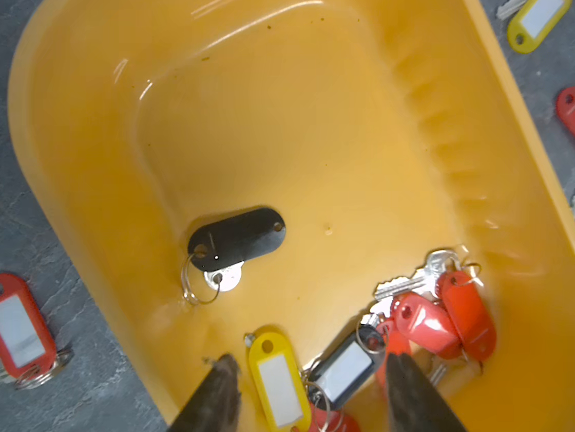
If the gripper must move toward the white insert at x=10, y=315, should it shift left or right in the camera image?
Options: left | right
left
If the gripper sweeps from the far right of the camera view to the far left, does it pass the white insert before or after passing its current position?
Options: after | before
after
